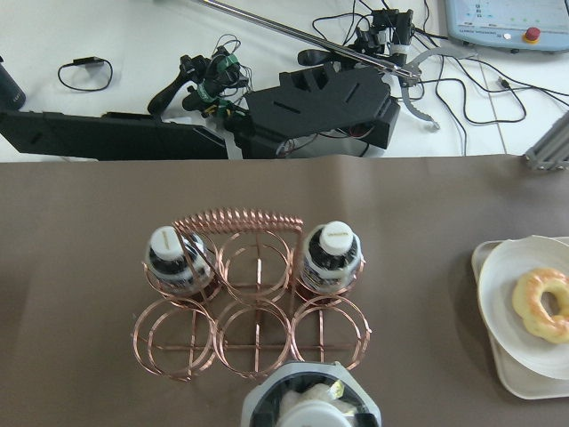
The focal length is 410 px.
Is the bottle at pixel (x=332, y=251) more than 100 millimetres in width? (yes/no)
No.
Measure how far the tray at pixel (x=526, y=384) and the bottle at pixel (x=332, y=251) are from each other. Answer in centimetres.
About 35.8 centimetres.
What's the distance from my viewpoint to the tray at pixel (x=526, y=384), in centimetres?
About 54.4 centimetres.
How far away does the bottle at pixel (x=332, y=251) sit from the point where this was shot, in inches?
About 16.1 inches.
